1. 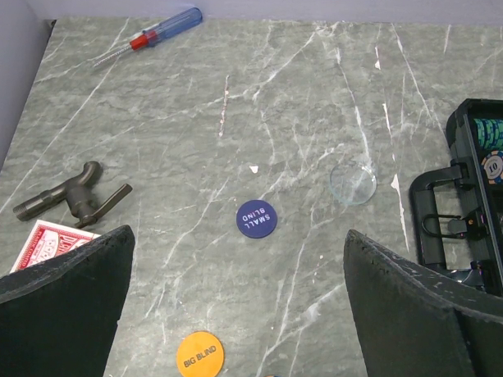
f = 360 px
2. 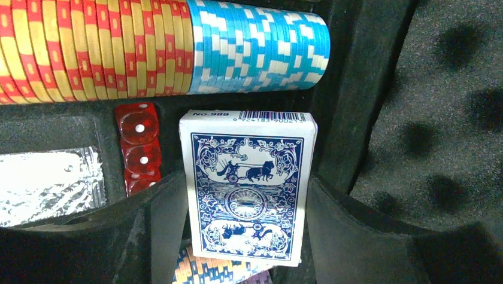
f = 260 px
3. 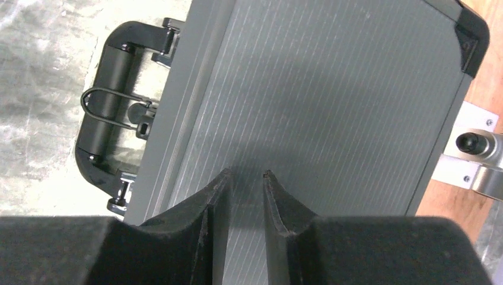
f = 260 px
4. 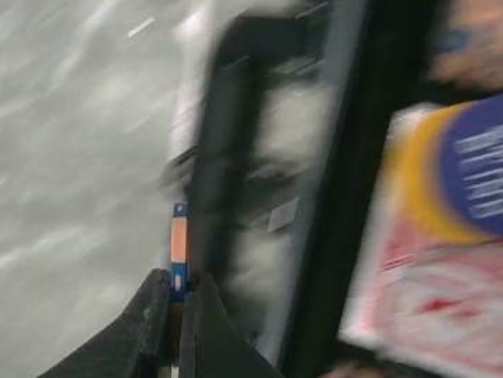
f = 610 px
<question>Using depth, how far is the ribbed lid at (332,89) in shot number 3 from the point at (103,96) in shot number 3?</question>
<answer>approximately 17.6 cm</answer>
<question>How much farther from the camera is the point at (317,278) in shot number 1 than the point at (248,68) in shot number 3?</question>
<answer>23.8 cm</answer>
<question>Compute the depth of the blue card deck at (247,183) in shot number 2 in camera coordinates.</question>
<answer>approximately 13.4 cm</answer>
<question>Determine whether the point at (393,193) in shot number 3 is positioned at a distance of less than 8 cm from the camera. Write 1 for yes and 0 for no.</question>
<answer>0</answer>
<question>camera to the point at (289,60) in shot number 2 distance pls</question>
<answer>approximately 11.7 cm</answer>
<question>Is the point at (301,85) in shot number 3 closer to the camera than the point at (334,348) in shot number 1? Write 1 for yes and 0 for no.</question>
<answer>1</answer>
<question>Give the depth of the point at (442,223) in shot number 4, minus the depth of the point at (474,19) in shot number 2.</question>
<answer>10.6 cm</answer>
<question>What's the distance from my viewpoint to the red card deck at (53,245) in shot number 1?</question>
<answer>approximately 39.5 cm</answer>
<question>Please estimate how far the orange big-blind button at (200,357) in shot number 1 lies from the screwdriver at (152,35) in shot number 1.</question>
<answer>approximately 44.7 cm</answer>
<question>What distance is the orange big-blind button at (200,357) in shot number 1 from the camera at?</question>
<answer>approximately 35.6 cm</answer>
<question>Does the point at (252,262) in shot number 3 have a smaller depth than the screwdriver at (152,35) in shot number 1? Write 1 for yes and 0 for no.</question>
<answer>1</answer>
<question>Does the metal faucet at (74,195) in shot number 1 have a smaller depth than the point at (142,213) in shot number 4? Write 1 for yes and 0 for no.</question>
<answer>0</answer>
